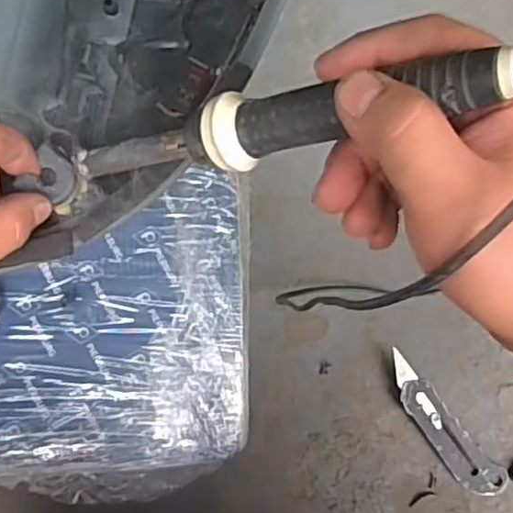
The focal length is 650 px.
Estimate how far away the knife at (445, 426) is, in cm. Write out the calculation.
Edges: (391, 355), (507, 487)
Actual size parallel to the image plane ≈ 16.0 cm
Size in the image = √((507 - 391)² + (487 - 355)²) = 176 px
Distance = focal length · actual size / size in the image = 650 · 16.0 / 176 = 59.1 cm
